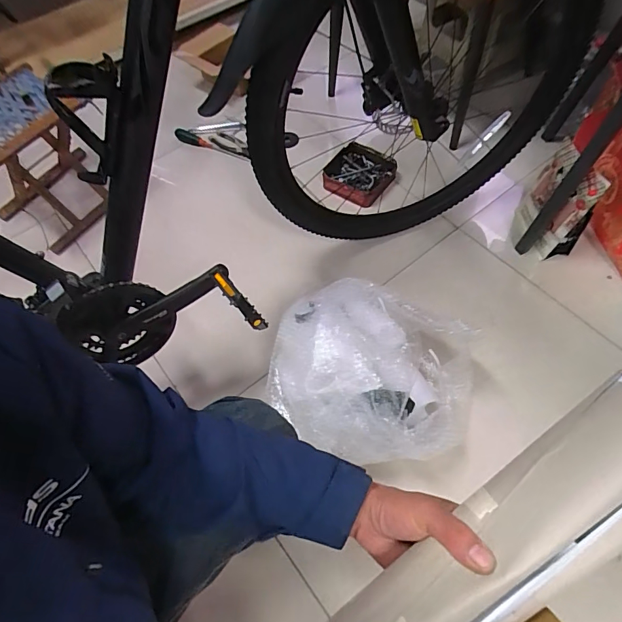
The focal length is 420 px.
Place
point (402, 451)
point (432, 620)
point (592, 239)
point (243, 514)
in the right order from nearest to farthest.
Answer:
point (432, 620) < point (243, 514) < point (402, 451) < point (592, 239)

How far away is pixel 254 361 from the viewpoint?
1057mm

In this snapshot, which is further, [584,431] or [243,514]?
[243,514]

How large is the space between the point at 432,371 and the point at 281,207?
1.472ft

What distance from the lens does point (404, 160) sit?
103.8 cm

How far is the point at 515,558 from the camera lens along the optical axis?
33.0 cm

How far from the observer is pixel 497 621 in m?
0.331

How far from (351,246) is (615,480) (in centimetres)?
77.6

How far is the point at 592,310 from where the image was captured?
37.67 inches

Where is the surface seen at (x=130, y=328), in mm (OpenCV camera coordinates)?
(-280, 27, 659)

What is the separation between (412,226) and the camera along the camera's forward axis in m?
1.071

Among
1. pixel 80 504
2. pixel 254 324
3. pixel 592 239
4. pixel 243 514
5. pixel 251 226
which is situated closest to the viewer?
pixel 80 504

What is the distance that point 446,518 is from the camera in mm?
358

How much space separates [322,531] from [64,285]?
43.9 cm

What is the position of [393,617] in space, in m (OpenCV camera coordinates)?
(0.067, 0.248, 0.344)

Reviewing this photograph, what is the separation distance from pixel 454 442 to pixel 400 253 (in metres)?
0.483

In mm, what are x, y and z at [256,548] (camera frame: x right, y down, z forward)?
(-100, 433, 772)

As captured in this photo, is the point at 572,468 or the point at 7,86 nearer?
the point at 572,468

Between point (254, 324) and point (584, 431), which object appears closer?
point (584, 431)

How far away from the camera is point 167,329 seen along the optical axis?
0.700 m

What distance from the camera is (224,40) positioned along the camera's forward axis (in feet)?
3.947

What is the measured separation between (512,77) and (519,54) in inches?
3.83

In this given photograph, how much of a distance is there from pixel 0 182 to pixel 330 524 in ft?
4.150
